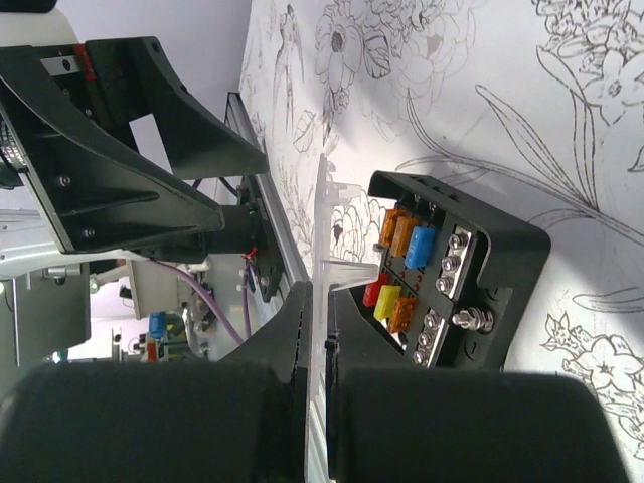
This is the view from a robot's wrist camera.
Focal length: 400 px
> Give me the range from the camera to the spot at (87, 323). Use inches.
Approx. 41.5 inches
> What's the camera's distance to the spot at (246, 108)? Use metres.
Approx. 0.601 metres
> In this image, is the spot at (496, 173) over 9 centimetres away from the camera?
Yes
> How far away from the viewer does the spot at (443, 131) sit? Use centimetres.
Approx. 20.6 centimetres
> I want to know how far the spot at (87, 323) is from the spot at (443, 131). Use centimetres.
Approx. 113.5 centimetres
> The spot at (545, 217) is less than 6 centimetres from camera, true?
No
